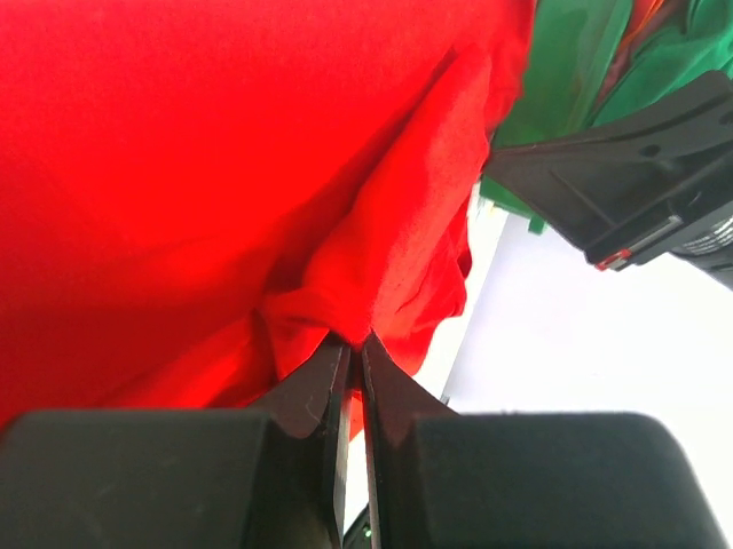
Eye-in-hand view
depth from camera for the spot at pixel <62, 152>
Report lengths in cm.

8.0 cm

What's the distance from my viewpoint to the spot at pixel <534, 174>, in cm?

25.1 cm

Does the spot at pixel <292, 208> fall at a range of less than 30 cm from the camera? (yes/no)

yes

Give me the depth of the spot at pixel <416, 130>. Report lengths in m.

0.180 m

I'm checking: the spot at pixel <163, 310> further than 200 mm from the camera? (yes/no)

no

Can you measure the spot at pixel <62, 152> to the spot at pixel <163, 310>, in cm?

4.6 cm

